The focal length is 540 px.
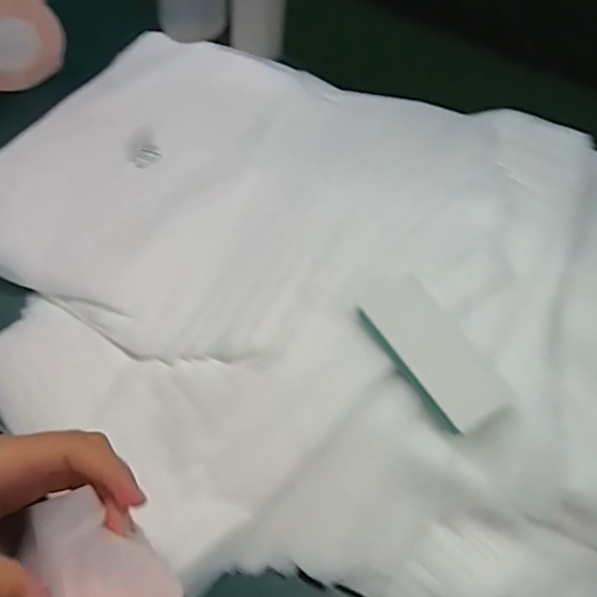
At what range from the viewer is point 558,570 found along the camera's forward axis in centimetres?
33.5

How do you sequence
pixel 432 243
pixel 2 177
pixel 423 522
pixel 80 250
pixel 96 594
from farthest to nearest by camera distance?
pixel 2 177
pixel 80 250
pixel 432 243
pixel 423 522
pixel 96 594

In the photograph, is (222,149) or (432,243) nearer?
(432,243)

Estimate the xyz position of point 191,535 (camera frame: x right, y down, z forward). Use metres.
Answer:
(-0.065, 0.140, 0.331)

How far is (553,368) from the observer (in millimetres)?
348

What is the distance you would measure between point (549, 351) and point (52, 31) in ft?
1.67

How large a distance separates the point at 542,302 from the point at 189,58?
41.9cm

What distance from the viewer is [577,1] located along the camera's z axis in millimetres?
758

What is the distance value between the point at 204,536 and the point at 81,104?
0.42 metres

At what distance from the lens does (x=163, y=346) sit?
1.208ft

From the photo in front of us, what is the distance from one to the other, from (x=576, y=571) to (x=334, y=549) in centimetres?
13.7

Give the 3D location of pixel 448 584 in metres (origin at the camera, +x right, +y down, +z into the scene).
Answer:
(0.079, 0.153, 0.321)

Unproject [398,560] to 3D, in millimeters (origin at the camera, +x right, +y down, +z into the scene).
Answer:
(53, 145, 325)

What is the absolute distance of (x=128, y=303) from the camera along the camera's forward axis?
1.275ft

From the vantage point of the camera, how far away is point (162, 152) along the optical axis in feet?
1.60

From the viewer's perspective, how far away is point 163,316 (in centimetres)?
38.0

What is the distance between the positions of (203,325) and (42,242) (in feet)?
0.53

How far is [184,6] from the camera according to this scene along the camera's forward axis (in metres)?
0.55

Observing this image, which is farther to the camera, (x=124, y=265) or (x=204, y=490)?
(x=124, y=265)

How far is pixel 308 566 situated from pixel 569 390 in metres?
0.18

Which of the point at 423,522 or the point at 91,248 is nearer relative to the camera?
the point at 423,522

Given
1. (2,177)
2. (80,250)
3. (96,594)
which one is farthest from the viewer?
(2,177)

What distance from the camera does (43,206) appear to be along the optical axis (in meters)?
0.43
